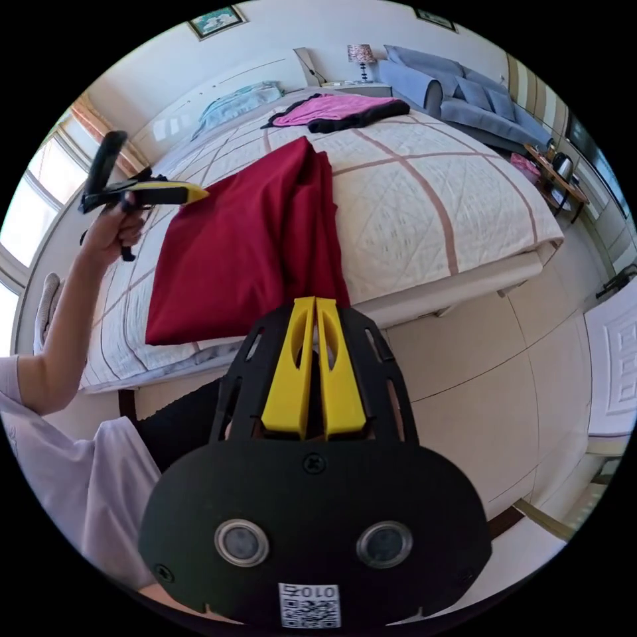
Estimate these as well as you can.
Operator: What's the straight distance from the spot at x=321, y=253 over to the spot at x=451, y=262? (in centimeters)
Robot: About 15.6 centimeters
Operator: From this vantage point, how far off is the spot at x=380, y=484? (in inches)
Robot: About 1.5 inches
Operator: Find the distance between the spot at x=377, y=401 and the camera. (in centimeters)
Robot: About 6.5 centimeters
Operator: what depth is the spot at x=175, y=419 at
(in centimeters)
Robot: About 23.0 centimeters
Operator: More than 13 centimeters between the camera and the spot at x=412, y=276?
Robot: Yes
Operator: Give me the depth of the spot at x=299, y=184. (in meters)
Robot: About 0.167 meters
